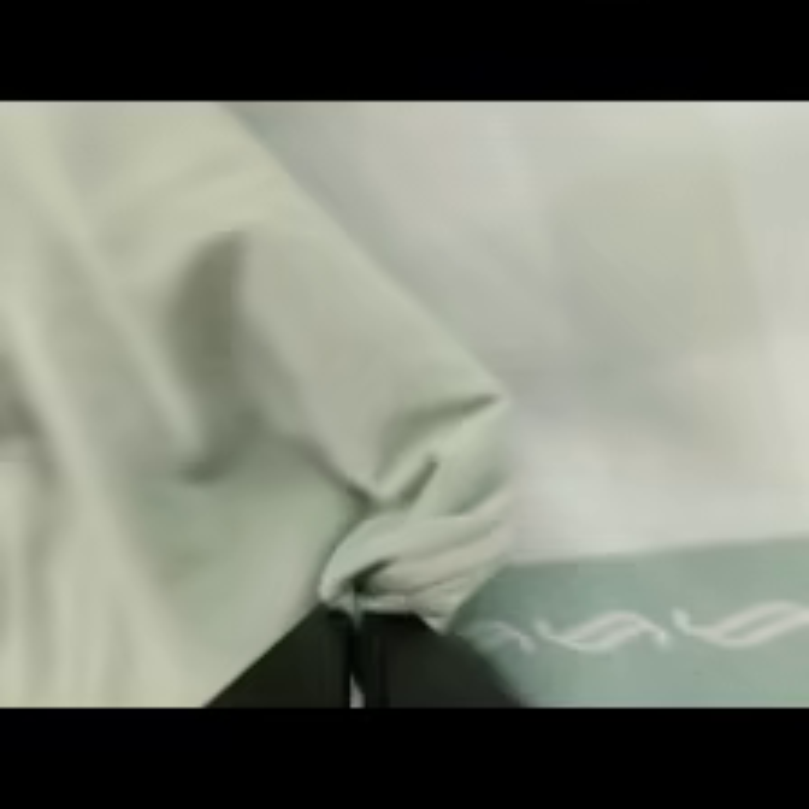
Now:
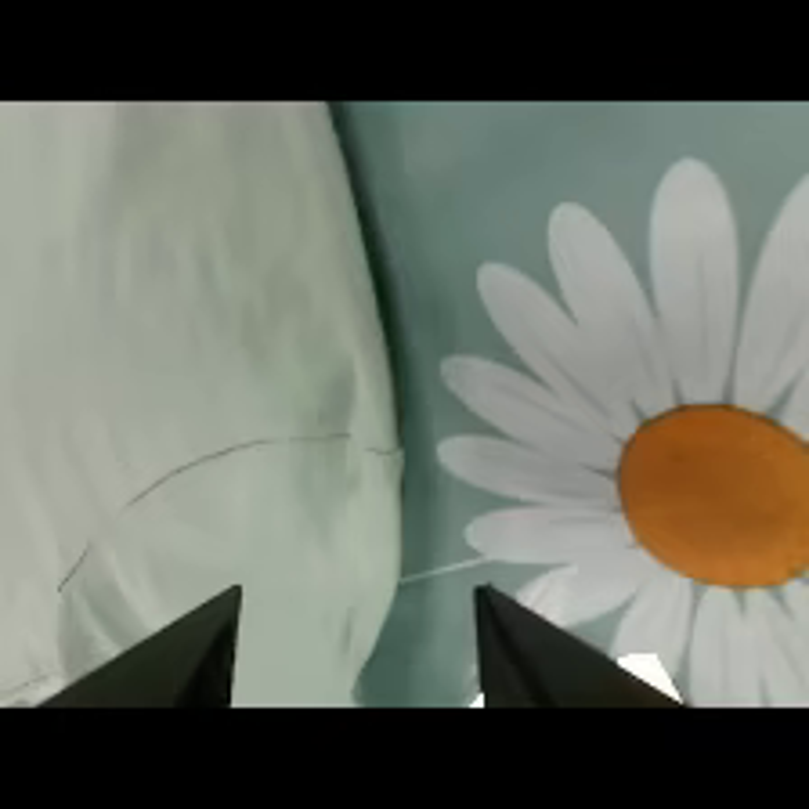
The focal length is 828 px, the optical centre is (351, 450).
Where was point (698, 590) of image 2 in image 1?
out of view
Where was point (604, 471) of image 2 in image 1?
out of view
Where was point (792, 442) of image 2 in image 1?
out of view
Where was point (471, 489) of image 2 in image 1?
out of view
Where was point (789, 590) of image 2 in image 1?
out of view
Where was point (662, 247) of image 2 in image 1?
out of view
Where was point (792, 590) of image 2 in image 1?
out of view
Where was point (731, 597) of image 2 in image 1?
out of view
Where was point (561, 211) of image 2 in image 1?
out of view
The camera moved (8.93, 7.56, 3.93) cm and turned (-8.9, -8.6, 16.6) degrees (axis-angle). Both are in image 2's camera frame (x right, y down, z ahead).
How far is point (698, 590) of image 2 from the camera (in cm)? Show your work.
Same point in image 1: out of view, so can't triangulate
Depth by eye ≈ 16.2 cm
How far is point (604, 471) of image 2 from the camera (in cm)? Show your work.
Same point in image 1: out of view, so can't triangulate
Depth by eye ≈ 16.4 cm
